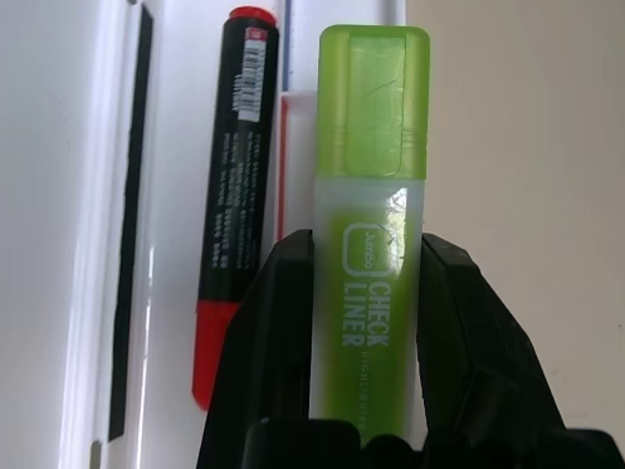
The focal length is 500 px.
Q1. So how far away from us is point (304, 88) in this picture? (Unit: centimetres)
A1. 16.3

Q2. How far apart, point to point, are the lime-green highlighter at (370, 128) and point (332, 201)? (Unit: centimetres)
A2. 1.7

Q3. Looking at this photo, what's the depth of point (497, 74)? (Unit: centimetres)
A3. 15.9

